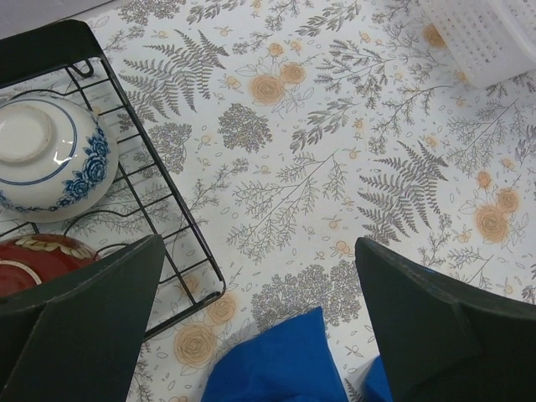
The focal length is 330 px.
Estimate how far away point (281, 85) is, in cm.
39.3
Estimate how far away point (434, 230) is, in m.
0.377
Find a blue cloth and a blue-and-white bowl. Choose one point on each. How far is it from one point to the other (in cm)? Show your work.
Blue cloth: pixel (286, 364), depth ~ 27.6 cm
Blue-and-white bowl: pixel (59, 151), depth ~ 26.0 cm
Gap across the image ~ 25.5 cm
Depth gap = 27.6 - 26.0 = 1.6 cm
Distance = sqrt(gap across the image**2 + depth gap**2) = sqrt(25.5**2 + 1.6**2) = 25.6 cm
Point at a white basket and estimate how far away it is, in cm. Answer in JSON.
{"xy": [488, 35], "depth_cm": 40.0}
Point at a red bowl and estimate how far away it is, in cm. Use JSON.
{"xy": [32, 259], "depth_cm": 23.1}
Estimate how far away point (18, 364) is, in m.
0.062
